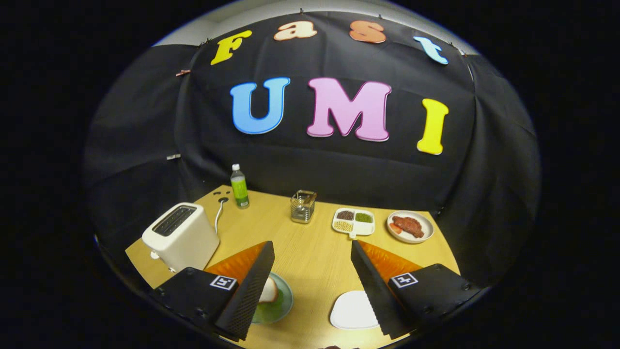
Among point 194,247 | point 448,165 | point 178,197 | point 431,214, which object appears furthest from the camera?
point 178,197

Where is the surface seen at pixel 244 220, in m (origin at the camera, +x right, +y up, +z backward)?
(-0.280, -0.182, -0.580)

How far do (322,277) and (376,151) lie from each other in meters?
0.592

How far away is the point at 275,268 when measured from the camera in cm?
37.0

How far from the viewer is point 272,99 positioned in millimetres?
642

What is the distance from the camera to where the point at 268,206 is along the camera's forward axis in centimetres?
69.6

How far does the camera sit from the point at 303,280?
334 mm

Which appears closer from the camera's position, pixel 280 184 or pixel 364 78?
pixel 364 78

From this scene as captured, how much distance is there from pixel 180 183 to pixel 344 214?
1126mm

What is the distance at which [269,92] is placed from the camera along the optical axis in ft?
2.074

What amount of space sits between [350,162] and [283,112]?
1.349 feet

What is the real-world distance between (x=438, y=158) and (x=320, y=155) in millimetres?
589

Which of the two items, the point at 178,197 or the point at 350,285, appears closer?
the point at 350,285

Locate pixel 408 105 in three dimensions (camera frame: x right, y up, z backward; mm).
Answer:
(416, 381, -539)

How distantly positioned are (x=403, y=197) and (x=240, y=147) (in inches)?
35.65

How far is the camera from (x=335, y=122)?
0.636 m

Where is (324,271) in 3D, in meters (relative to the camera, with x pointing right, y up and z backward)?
(0.028, -0.283, -0.366)

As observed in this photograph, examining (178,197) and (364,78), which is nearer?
(364,78)

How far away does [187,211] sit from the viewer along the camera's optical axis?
336 mm

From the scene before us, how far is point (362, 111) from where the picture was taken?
0.593 metres

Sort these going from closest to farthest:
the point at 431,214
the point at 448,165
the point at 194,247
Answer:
the point at 194,247 < the point at 448,165 < the point at 431,214

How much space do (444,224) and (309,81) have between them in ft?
3.781

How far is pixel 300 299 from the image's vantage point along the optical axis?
0.275m
